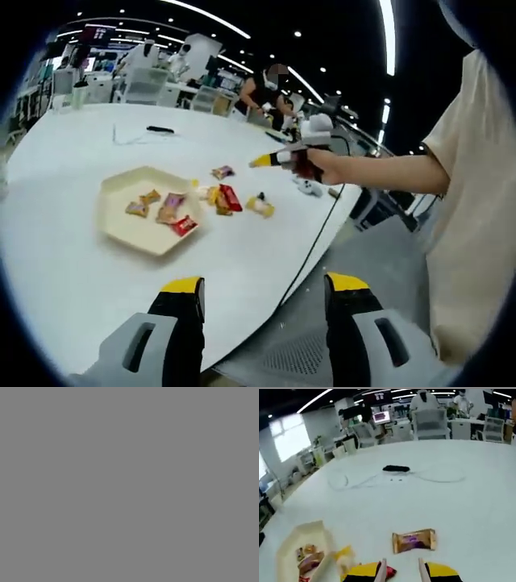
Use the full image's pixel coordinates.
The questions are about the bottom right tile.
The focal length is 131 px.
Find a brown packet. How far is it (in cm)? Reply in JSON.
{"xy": [414, 541], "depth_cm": 23.1}
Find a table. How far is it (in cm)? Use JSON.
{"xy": [499, 504], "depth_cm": 27.7}
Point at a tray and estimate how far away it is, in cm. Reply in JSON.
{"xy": [320, 533], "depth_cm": 29.3}
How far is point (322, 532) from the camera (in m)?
0.294
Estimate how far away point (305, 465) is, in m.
3.366
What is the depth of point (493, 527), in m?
0.232
